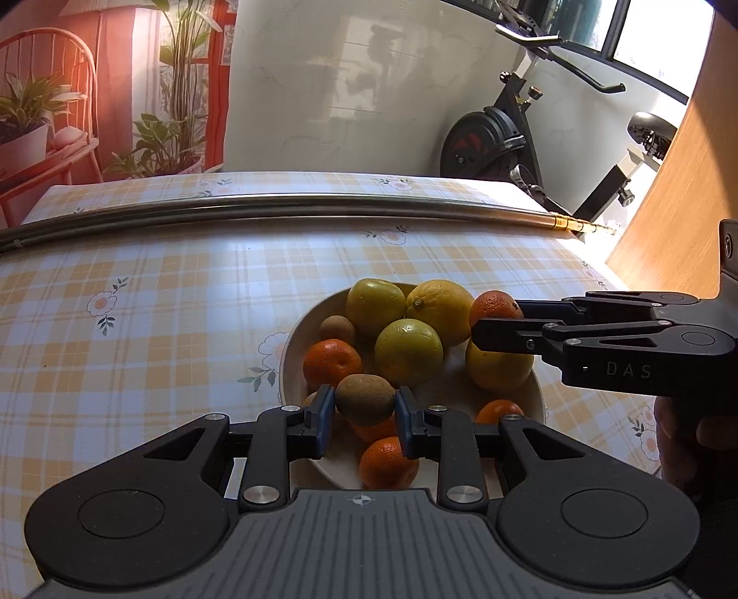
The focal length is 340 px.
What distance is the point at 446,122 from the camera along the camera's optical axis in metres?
1.440

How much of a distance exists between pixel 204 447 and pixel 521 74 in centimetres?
140.3

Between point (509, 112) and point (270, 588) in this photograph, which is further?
point (509, 112)

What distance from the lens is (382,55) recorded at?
1.139m

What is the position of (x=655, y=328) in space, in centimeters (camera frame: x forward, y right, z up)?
(12.0, 13.9, -0.8)

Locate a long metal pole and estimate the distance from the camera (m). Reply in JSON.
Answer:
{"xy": [323, 205], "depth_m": 0.383}

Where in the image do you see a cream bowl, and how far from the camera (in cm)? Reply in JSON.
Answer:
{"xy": [289, 350], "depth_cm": 22.2}

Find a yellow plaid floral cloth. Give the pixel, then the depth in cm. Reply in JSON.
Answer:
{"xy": [162, 313], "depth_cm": 25.1}

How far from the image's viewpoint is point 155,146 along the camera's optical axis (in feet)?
2.589

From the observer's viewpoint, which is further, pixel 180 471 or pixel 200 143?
pixel 200 143

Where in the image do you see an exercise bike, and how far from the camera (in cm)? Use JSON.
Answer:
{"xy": [498, 142], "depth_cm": 112.0}

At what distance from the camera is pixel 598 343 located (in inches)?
4.75

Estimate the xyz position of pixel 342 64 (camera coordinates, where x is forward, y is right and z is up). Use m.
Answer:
(1.130, -0.084, 0.995)

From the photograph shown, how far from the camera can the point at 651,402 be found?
281 millimetres

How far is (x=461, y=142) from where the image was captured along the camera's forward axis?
1.318 meters

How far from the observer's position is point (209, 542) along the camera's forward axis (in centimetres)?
4.4

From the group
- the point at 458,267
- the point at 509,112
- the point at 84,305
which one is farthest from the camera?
the point at 509,112

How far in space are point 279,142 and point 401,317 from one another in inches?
52.10

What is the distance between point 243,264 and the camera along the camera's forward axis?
1.026ft

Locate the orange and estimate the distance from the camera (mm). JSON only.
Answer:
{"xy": [494, 306], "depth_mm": 192}

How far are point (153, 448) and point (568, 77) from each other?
1631mm

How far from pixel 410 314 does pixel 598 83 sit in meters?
1.314

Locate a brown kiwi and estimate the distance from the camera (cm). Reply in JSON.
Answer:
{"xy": [365, 398], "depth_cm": 14.0}
